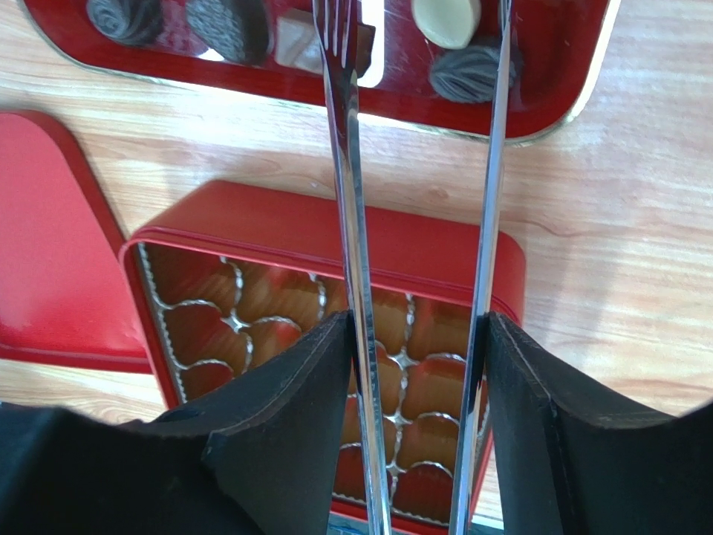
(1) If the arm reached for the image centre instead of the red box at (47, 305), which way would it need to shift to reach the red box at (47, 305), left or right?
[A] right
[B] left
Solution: [B] left
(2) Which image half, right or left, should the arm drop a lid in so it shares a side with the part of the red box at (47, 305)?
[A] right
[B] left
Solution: [B] left
